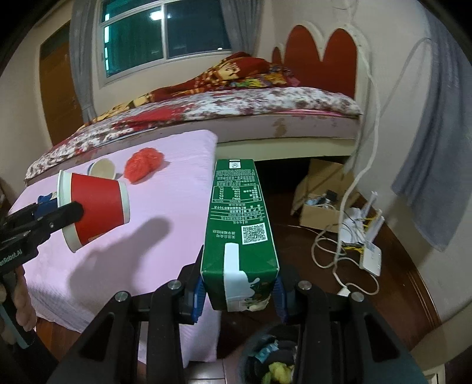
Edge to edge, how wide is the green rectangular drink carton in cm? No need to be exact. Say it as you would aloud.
Four centimetres.
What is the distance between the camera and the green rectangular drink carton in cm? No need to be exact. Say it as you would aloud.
Eleven centimetres.
